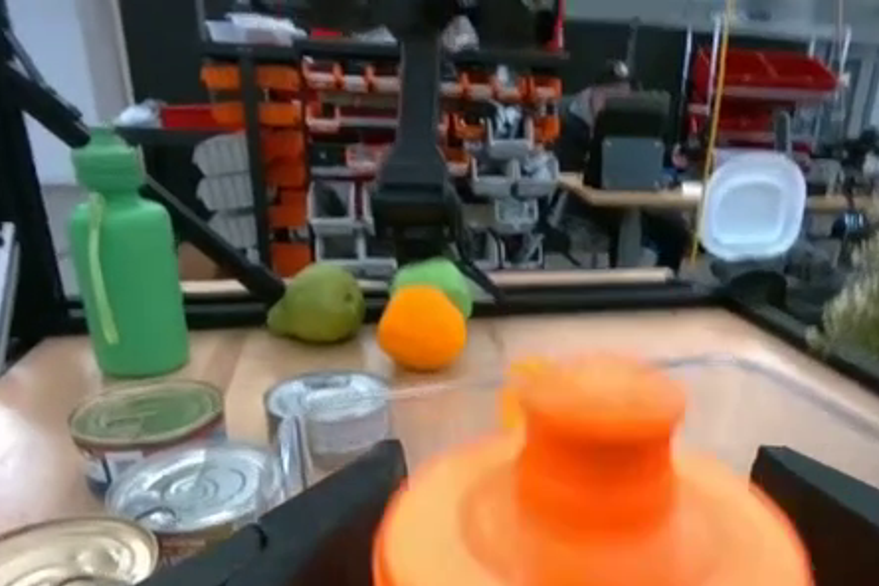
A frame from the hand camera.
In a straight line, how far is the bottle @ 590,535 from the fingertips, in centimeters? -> 4.2 cm
